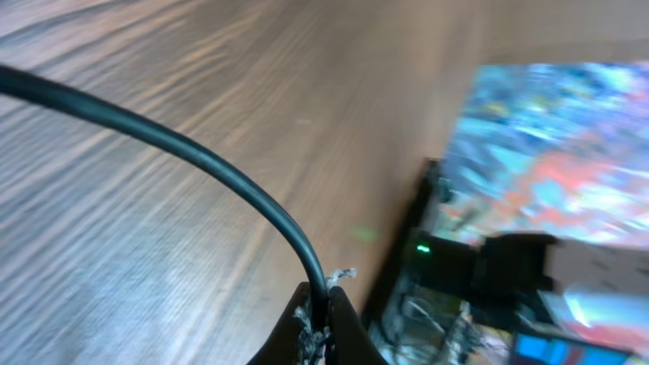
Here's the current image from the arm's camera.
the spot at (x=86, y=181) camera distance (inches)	5
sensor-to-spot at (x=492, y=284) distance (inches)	12
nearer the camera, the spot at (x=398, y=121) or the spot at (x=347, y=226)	spot at (x=347, y=226)
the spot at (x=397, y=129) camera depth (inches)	14
